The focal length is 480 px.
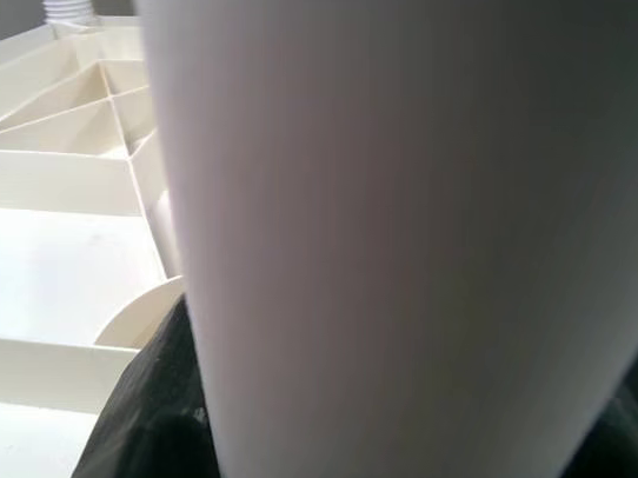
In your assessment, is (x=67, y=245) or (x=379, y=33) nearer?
(x=379, y=33)

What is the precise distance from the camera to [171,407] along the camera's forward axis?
0.060 metres

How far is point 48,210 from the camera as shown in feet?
0.796

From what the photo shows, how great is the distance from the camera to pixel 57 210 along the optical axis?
0.242 meters

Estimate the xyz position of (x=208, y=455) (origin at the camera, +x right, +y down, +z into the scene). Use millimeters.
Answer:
(-14, 28, 62)

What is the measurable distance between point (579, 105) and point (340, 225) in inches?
0.97

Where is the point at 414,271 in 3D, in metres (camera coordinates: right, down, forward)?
(0.010, 0.003, 0.051)

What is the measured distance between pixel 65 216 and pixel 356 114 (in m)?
0.236

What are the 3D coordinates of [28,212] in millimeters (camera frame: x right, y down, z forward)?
(-151, -14, 242)

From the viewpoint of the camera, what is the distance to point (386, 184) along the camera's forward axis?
4.7 centimetres

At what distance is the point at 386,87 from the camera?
1.72 inches

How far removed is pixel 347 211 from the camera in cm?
4.9

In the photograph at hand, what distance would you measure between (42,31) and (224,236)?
1.606ft

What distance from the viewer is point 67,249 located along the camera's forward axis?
217 millimetres

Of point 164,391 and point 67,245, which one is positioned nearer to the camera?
point 164,391

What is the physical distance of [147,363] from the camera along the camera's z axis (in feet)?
0.210

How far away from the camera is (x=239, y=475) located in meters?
0.064

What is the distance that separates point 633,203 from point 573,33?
0.73 inches

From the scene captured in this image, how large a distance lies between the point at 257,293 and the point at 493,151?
31 millimetres

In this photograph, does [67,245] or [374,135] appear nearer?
[374,135]
